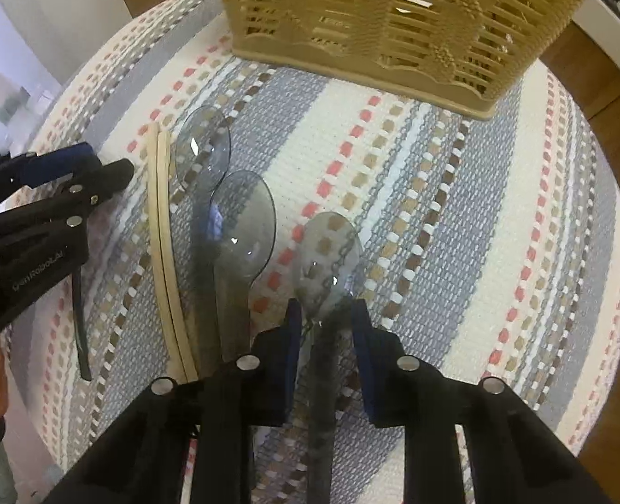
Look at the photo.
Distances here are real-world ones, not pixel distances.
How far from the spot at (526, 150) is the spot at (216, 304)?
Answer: 8.4 inches
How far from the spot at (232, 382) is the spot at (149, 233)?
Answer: 4.1 inches
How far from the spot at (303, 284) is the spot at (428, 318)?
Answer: 2.5 inches
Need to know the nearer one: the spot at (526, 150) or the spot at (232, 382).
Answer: The spot at (232, 382)
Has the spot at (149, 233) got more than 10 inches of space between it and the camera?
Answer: Nope
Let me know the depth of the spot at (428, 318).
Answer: 5.1 inches
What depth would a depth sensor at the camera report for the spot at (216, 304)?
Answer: 5.2 inches
